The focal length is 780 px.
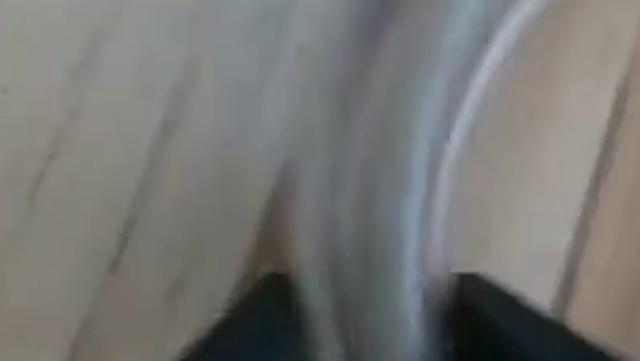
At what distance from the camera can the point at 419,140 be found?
0.095 meters

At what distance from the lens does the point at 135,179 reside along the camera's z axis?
105 mm

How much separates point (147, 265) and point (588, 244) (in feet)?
0.193

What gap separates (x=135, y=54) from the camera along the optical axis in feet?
0.349

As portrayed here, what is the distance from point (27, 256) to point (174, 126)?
0.026 meters

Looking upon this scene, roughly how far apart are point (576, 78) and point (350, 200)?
36mm

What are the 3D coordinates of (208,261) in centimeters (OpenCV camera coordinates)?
(-1.5, 1.1, 10.5)

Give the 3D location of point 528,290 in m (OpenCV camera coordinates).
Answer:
(0.027, 0.014, 0.103)

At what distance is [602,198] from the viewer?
0.344 ft

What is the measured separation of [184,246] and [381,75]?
35mm

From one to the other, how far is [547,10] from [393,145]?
3.0 cm

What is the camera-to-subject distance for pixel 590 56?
106 millimetres

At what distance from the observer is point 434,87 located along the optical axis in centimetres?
9.6

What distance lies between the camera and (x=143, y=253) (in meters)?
0.105

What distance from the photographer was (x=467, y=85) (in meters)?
0.101

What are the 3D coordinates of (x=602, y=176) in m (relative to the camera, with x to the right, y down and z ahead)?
(0.038, -0.001, 0.105)

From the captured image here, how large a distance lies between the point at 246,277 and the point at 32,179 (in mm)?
32

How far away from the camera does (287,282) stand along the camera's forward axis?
10.1 cm
